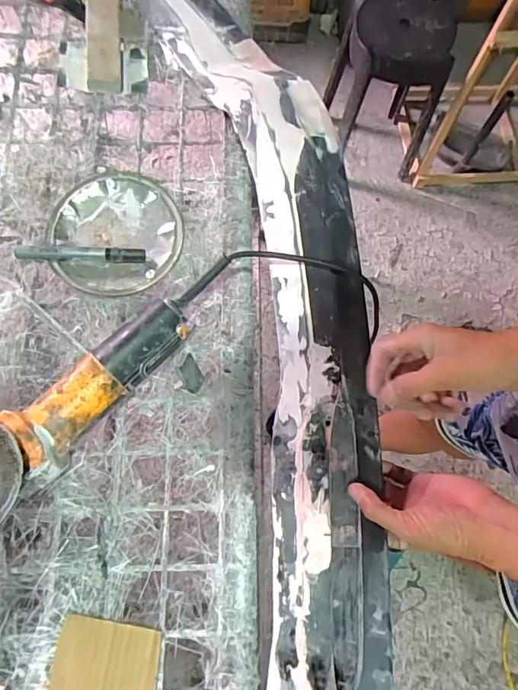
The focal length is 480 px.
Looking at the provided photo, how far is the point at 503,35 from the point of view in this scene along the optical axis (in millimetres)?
1065

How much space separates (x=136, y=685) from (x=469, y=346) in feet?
1.37

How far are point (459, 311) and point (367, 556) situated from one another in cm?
116.3

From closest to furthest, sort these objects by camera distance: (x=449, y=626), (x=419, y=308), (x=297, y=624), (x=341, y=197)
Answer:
(x=297, y=624) → (x=341, y=197) → (x=449, y=626) → (x=419, y=308)

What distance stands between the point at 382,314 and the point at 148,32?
0.97 m

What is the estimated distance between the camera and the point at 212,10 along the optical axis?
2.082ft

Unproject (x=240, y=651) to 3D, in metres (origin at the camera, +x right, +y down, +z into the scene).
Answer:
(-0.017, 0.280, 0.436)

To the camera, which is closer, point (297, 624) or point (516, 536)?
point (516, 536)

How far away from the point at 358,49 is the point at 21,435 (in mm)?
1187

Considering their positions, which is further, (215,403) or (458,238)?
(458,238)

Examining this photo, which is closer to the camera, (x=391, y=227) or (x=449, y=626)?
(x=449, y=626)

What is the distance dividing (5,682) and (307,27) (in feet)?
6.49

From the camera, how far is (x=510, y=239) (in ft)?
4.95

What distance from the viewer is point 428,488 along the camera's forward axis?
44.4 cm

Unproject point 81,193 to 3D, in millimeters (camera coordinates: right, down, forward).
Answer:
(-210, -178, 563)

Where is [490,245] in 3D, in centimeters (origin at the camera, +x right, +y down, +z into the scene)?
(72.6, -31.2, 149.9)

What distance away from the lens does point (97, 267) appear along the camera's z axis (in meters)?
0.55

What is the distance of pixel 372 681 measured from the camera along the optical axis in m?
0.39

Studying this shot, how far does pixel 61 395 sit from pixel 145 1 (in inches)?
21.41

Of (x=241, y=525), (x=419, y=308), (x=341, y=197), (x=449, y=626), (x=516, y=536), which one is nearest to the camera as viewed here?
(x=516, y=536)

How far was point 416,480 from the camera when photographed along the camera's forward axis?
463mm

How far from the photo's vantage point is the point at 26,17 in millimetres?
652

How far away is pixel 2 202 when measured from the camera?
0.57 metres
